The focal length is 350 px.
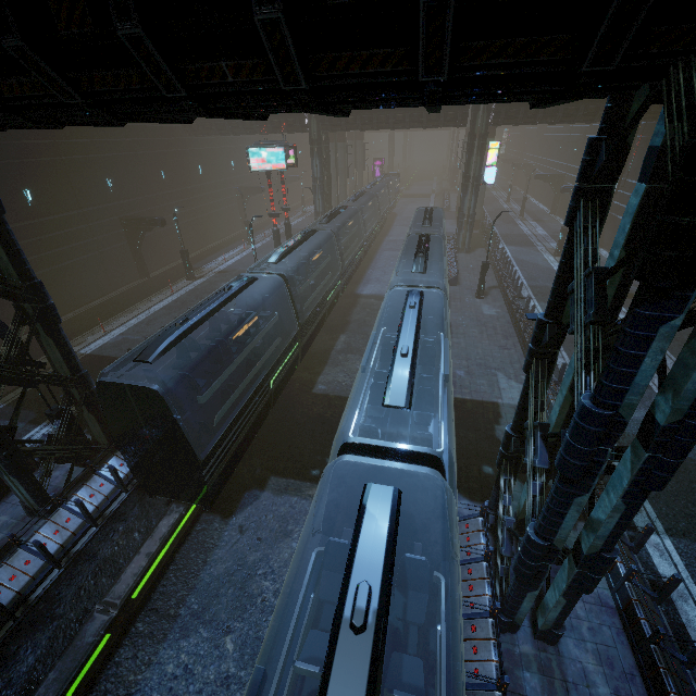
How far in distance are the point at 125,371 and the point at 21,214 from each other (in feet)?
44.7

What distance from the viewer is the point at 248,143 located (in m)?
43.5

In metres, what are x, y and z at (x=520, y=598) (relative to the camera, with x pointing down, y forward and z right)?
(5.14, 7.13, 3.53)

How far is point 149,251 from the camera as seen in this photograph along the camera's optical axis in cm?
3011

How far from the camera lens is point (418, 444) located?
780 cm

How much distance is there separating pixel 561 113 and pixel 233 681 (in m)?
35.6

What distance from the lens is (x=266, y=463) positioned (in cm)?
1366

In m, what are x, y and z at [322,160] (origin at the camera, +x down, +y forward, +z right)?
(-16.90, 31.36, -2.30)

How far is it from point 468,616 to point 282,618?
4.82 m

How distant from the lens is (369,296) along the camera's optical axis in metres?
27.5

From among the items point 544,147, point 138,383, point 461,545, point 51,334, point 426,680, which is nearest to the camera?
point 426,680

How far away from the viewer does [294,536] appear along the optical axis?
11.1 meters

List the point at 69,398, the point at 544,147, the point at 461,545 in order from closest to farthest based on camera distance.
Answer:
the point at 461,545 → the point at 69,398 → the point at 544,147

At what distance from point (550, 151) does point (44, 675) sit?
67.9 metres

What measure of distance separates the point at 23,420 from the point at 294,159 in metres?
22.4

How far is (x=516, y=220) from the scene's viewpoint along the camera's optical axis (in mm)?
44156

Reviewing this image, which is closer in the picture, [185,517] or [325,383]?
[185,517]

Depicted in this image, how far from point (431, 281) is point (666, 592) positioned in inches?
478

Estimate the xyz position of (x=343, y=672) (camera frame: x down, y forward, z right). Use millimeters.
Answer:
(3248, 3482, -49)

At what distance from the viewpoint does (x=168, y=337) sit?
32.0ft

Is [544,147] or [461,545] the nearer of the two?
[461,545]

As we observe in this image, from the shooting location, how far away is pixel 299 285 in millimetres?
18062

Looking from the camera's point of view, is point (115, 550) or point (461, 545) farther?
point (115, 550)
